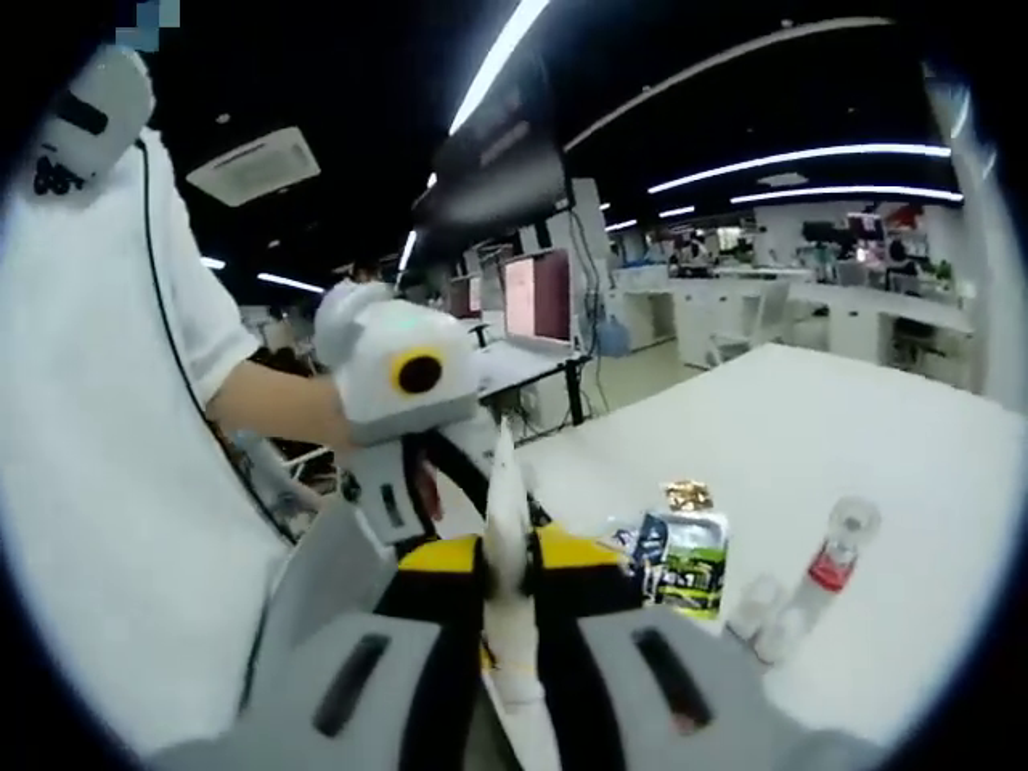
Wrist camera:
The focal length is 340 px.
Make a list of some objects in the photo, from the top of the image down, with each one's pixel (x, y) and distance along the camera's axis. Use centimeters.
1. computer monitor: [537, 294]; 81.4 cm
2. white desk: [640, 297]; 354.3 cm
3. computer monitor: [461, 302]; 169.2 cm
4. white chair: [770, 323]; 148.0 cm
5. white desk: [501, 365]; 79.3 cm
6. gold foil packet: [683, 495]; 41.2 cm

